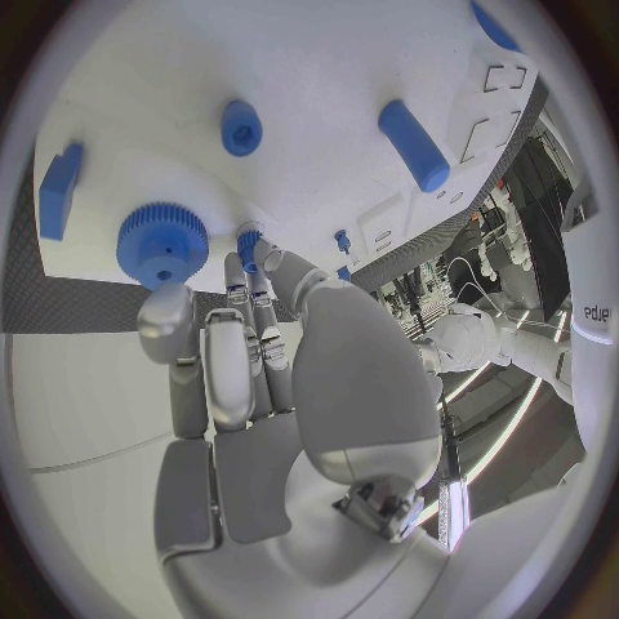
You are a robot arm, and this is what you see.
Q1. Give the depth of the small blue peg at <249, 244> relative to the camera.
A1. 11.9 cm

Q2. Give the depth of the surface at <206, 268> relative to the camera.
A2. 14.5 cm

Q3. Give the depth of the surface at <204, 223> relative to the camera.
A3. 10.0 cm

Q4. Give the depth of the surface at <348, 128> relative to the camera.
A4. 6.7 cm

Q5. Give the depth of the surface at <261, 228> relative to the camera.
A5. 12.8 cm

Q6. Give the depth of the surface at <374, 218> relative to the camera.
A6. 16.8 cm

